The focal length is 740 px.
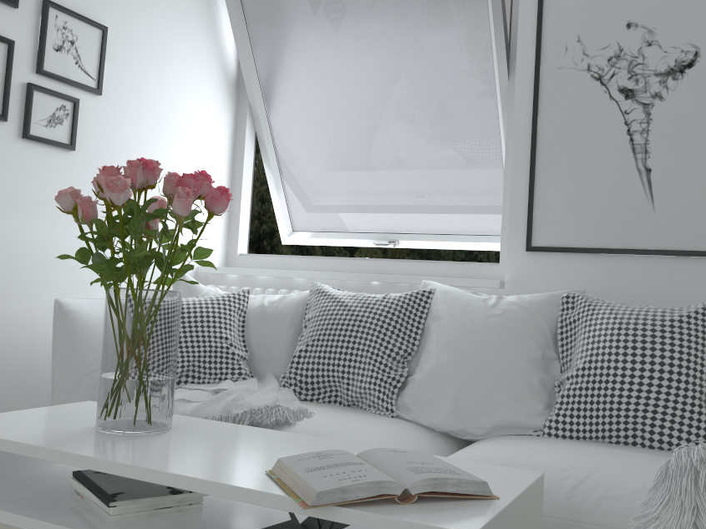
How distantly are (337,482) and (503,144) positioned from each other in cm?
229

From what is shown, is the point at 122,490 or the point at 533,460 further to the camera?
the point at 533,460

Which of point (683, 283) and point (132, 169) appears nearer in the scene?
point (132, 169)

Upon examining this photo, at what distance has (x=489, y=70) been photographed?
10.1 feet

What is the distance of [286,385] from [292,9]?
5.71 ft

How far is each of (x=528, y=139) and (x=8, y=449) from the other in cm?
209

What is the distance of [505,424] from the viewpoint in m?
2.20

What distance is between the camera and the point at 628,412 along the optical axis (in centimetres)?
203

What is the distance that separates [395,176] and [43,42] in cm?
160

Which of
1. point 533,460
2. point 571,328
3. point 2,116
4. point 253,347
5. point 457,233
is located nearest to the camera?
point 533,460

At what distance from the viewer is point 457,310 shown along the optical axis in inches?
97.0

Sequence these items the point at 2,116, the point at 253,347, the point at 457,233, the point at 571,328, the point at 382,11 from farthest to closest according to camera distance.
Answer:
1. the point at 457,233
2. the point at 382,11
3. the point at 253,347
4. the point at 2,116
5. the point at 571,328

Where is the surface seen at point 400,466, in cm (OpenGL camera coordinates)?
(8, -35, -127)

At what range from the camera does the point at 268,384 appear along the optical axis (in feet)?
8.56

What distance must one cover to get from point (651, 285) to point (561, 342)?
1.71 ft

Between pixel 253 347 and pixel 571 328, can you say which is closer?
pixel 571 328

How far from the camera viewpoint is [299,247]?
8.38 m

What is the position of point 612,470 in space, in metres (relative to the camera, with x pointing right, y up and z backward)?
(0.62, -0.49, -1.76)

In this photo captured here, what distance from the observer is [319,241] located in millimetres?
3820

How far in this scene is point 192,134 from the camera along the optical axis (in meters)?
3.36

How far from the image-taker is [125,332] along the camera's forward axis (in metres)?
1.58

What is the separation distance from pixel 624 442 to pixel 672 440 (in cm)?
13

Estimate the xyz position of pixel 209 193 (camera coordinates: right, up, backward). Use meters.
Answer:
(-0.32, 0.16, -1.64)
